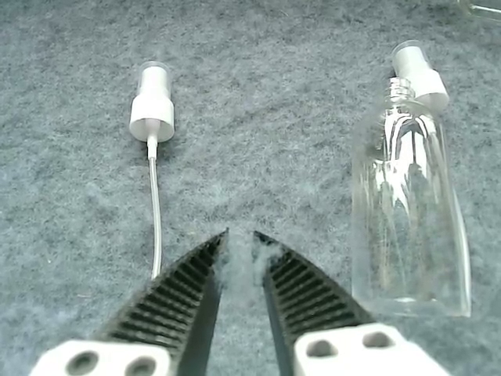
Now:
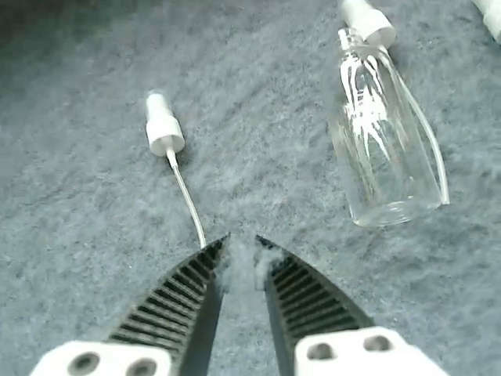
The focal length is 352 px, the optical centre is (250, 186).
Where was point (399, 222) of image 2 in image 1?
[397, 315]
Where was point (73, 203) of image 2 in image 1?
[3, 156]
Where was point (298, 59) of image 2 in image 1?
[332, 91]
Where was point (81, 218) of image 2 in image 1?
[6, 178]
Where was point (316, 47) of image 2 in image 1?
[355, 86]
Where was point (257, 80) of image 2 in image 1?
[281, 96]
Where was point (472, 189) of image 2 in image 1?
[486, 302]
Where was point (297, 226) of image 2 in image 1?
hidden
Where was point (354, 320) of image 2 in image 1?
on the gripper
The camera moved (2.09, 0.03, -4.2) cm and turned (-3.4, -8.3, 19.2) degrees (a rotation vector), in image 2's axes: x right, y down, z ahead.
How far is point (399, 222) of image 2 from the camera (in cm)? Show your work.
Same point in image 1: (397, 315)
Lens distortion: small
Without the rotation = (397, 315) rotated by (3.4, 8.3, -19.2) degrees = (492, 234)
Disparity in x = 492 − 399 = 93 px
Pixels from centre = 492 − 250 = 242 px
Depth = (focal length × move right − pixels from centre × move ahead) / disparity = (352 × 2.09 − 242 × (-4.2)) / 93 = (735.68 − (-1016.4)) / 93 = 1752.08 / 93 = 18.8 cm
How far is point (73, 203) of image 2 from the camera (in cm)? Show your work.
Same point in image 1: (3, 156)
Lens distortion: small
Without the rotation = (3, 156) rotated by (3.4, 8.3, -19.2) degrees = (72, 207)
Disparity in y = 207 − 203 = 4 px, too small to triangulate
Depth ≈ 25.5 cm
